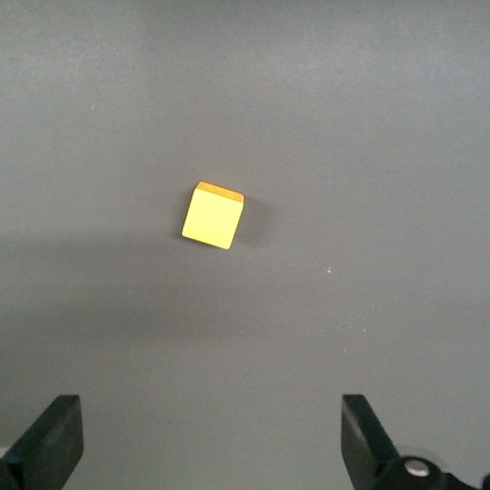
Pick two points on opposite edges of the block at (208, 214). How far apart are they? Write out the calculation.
Real span ≈ 5.1 cm
Edge pixels: (188, 207), (237, 224)
Span in the image = sqrt((237 - 188)^2 + (224 - 207)^2) = 52 px
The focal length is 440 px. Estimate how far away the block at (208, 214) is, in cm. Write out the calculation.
Distance from the camera = focal length * real span / span in the image = 440 * 5.1 / 52 = 43.2 cm
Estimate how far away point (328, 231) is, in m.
0.49
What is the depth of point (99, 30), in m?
0.44
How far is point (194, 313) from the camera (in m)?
0.53
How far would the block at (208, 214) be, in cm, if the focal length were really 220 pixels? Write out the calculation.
Distance from the camera = focal length * real span / span in the image = 220 * 5.1 / 52 = 21.6 cm
